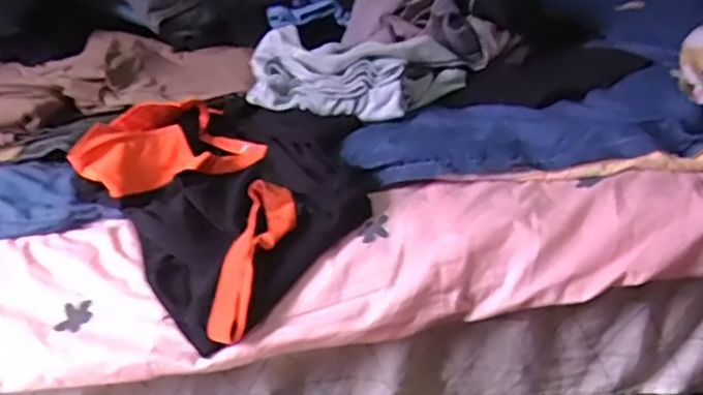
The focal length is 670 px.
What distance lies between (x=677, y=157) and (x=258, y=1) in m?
0.592

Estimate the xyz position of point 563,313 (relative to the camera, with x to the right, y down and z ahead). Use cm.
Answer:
(19.8, 10.8, 62.8)

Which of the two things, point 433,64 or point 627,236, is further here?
point 433,64

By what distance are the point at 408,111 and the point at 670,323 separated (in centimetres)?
36.3

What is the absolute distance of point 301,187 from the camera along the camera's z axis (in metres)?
0.656

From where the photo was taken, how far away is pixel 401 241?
0.609 m

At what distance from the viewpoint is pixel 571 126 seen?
71.6 centimetres

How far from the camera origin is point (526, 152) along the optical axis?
2.235 ft

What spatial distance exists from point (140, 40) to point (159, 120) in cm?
26.6

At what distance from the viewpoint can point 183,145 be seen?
2.317 feet

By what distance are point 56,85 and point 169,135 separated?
0.860ft

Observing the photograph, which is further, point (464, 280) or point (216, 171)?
point (216, 171)

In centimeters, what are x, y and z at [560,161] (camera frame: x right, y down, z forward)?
(21.0, -3.6, 67.4)

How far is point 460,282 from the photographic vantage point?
23.41 inches

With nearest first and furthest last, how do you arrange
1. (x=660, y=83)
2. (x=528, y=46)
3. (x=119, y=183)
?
(x=119, y=183) → (x=660, y=83) → (x=528, y=46)

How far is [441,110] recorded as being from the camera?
0.803 meters

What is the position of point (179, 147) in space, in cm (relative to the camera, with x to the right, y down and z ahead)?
(-18.0, -5.2, 70.5)

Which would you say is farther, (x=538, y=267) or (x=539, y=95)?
(x=539, y=95)

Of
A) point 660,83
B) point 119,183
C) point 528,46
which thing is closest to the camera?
point 119,183

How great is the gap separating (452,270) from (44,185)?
44.5 cm

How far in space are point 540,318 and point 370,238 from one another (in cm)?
17.5

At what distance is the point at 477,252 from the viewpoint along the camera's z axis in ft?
1.975

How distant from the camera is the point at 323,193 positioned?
639 millimetres
